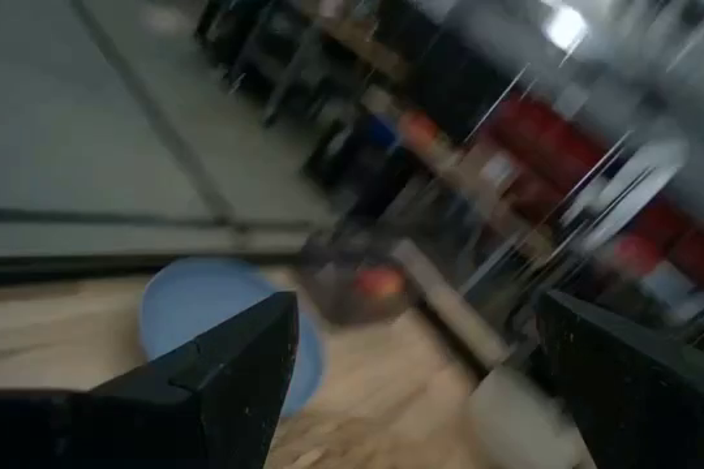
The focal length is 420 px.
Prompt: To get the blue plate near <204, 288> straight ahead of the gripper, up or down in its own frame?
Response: Down.

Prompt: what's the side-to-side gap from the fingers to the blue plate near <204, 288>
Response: 21.1 cm left.

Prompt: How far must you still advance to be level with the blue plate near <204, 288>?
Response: 31.6 cm.

